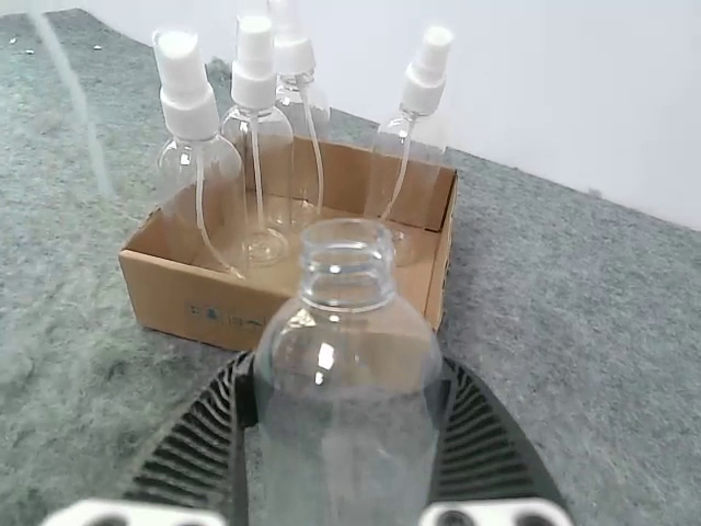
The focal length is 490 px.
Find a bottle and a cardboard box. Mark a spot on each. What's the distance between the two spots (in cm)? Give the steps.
Bottle: at (346, 366), depth ≈ 10.9 cm
Cardboard box: at (181, 298), depth ≈ 26.3 cm
Difference across the image ≈ 8.7 cm
Depth difference = 26.3 − 10.9 = 15.4 cm
Total distance = √(difference across the image² + depth difference²) = √(8.7² + 15.4²) = 17.7 cm
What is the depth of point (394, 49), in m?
0.459
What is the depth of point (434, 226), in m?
0.389
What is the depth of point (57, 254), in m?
0.322
